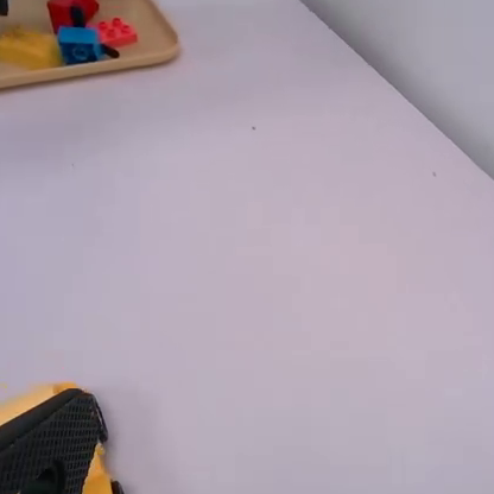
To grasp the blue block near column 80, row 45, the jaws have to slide left.
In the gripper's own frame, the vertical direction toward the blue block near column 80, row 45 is up.
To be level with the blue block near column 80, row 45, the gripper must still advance 38.3 cm.
